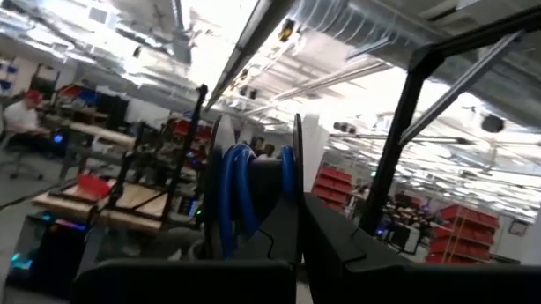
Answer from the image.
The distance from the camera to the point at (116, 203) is 80.2 inches.
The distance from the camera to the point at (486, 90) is 118.8 inches.
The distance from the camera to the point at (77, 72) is 202.8 inches.
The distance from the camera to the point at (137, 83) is 211.4 inches.
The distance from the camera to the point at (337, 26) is 101.3 inches.
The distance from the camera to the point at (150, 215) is 81.1 inches.
